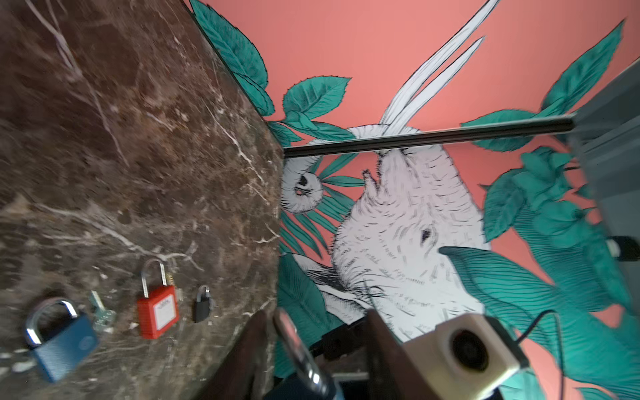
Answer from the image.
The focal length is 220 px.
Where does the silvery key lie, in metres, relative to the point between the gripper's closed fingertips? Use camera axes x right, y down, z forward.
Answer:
[-0.221, 0.067, 0.140]
